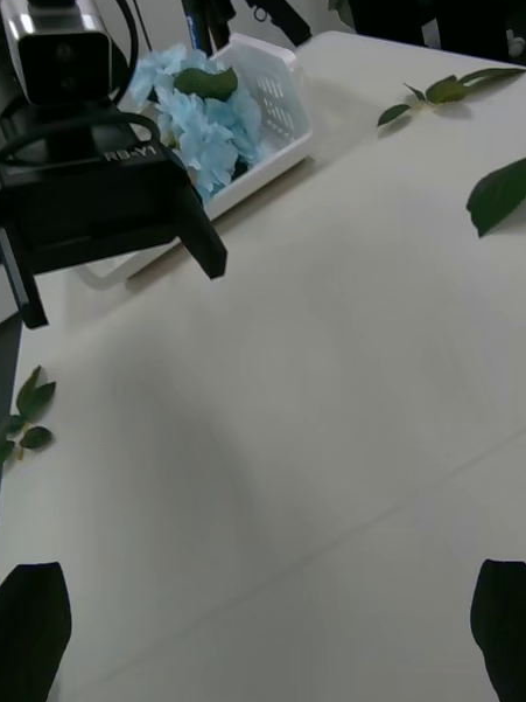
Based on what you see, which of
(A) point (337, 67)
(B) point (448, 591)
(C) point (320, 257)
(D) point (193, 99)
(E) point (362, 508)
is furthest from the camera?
(A) point (337, 67)

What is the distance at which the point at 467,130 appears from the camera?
48.2 cm

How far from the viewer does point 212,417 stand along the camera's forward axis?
40.0cm

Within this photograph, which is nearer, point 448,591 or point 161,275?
point 448,591

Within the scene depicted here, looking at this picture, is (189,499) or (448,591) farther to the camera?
(189,499)

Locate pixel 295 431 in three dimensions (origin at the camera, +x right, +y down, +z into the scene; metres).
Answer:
(0.025, 0.061, 0.351)

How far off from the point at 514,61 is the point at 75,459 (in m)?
2.26

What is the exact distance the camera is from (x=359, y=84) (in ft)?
2.21

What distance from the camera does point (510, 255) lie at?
35.7 centimetres

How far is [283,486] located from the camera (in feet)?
1.07

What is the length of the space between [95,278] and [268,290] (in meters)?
0.26

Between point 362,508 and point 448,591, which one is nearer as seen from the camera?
point 448,591

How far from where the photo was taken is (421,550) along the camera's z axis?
10.24 inches

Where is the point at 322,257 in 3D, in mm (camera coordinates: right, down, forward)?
(60, -95, 464)

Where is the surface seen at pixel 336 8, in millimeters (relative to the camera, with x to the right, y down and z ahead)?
(329, -1531, 2027)

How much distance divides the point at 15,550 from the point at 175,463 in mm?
179

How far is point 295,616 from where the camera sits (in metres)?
0.27

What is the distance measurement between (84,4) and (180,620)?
380mm

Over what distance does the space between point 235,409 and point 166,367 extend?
11.6 centimetres

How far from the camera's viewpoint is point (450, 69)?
57.7 cm

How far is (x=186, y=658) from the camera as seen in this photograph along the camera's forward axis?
0.936 ft

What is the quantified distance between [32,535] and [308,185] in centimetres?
48.4

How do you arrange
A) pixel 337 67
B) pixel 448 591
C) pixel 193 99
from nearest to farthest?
pixel 448 591
pixel 193 99
pixel 337 67
